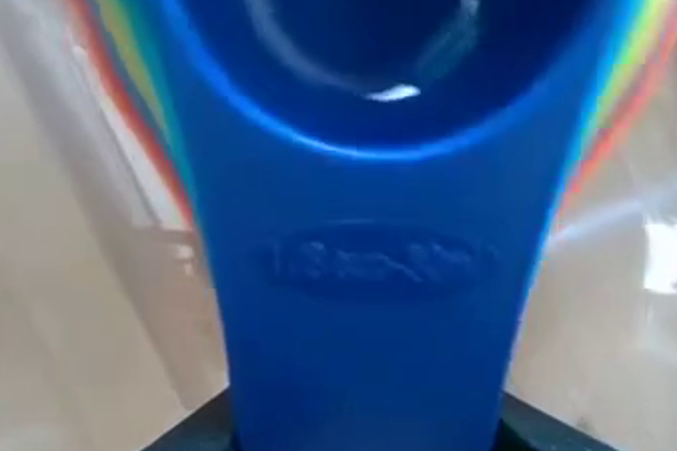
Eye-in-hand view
(1) In the tool frame, where vertically is the blue handle compared with the gripper's line of pointing? Use cm. No need to be exact.
Solution: 4cm up
